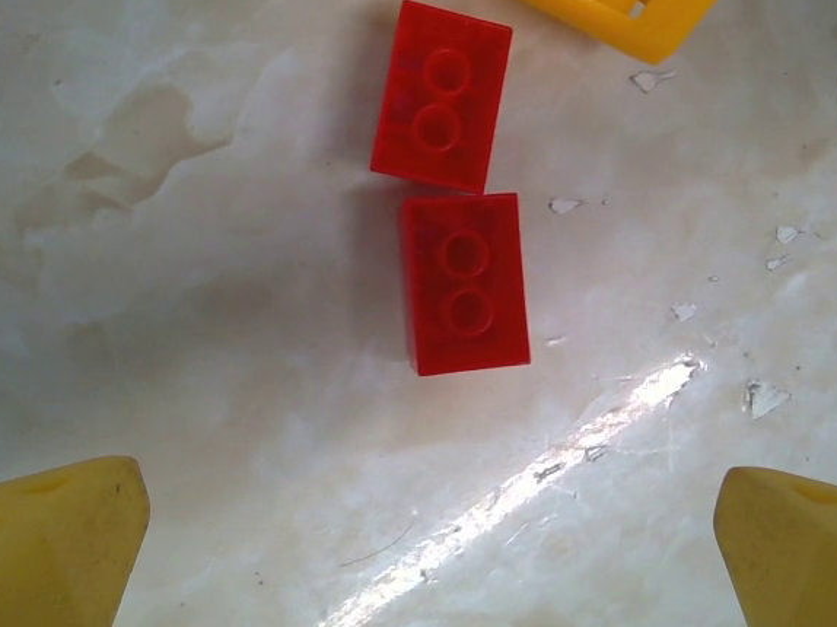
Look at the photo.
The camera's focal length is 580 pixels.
Figure out the distance from the fingertips to the red lego at (439, 115).
A) 10.2 centimeters B) 3.0 centimeters C) 5.5 centimeters
A)
